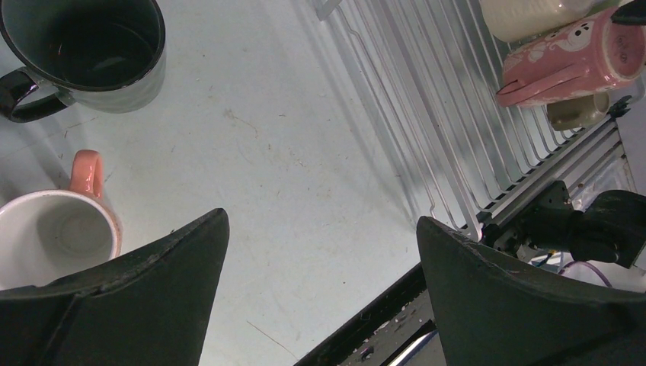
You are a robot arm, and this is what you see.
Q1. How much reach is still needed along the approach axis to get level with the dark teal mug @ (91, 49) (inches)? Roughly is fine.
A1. 7 in.

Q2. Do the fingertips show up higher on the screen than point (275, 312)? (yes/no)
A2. Yes.

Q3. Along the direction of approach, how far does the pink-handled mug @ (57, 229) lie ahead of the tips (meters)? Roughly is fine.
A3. Roughly 0.06 m.

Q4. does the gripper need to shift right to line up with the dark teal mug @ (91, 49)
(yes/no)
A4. No

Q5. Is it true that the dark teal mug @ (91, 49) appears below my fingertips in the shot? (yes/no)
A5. No.

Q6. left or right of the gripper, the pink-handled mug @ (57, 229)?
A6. Left, that's it.

